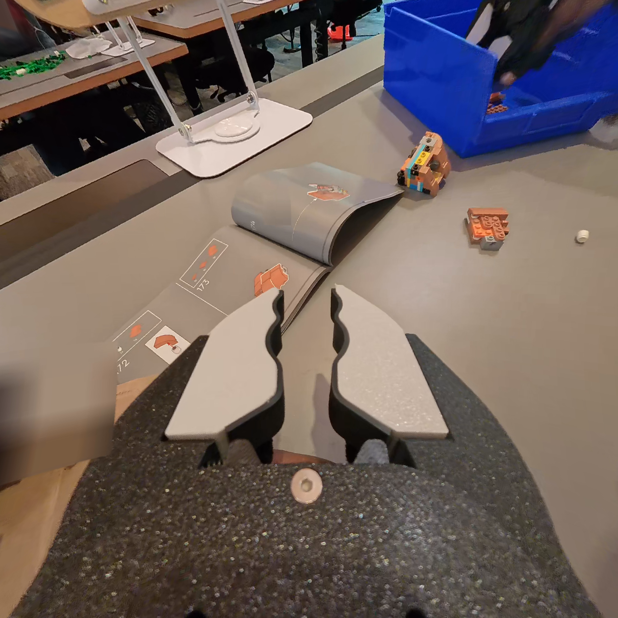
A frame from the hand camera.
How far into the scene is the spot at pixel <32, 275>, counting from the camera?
Approx. 28.5 centimetres.
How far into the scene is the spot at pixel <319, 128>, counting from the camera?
Approx. 41.6 centimetres.
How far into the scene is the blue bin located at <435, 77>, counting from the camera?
Approx. 33.8 centimetres.
